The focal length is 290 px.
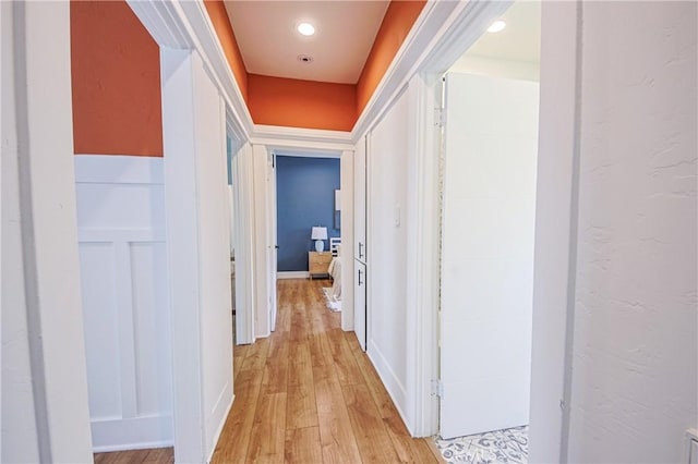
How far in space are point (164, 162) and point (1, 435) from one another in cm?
121

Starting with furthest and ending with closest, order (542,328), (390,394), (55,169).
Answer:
1. (390,394)
2. (542,328)
3. (55,169)

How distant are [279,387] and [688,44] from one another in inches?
97.5

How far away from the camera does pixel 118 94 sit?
4.89 feet

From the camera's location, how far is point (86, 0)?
4.73ft

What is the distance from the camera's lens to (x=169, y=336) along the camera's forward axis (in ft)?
5.12

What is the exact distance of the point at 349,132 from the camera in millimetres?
3074

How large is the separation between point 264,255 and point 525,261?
233 centimetres

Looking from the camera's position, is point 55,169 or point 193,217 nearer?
point 55,169

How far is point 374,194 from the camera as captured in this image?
8.07 ft

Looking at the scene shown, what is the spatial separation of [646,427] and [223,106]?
7.30 feet

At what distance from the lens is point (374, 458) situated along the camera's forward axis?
1.50 m

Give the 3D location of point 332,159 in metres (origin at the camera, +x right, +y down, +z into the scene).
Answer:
(-0.37, -1.58, 6.25)

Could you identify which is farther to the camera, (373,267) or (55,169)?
(373,267)

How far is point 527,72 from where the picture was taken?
6.43 feet

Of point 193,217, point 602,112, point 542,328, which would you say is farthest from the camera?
point 193,217

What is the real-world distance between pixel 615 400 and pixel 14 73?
113cm

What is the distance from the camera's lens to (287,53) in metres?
2.51

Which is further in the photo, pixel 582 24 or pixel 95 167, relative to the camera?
pixel 95 167

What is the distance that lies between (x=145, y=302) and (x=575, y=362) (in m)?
1.85

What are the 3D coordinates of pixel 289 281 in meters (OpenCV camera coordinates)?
(-1.19, 0.99, 5.74)

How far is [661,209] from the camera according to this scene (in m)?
0.50

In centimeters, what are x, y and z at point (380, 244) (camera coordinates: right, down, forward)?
(25, 10, 232)
